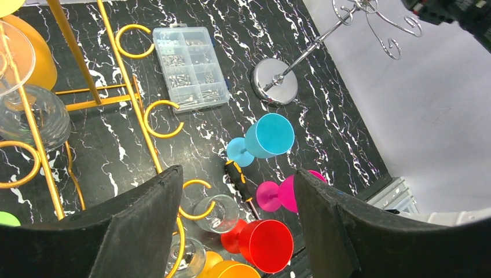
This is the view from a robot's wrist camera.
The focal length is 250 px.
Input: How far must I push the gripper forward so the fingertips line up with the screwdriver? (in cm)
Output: 24 cm.
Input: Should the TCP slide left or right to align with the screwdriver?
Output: Left.
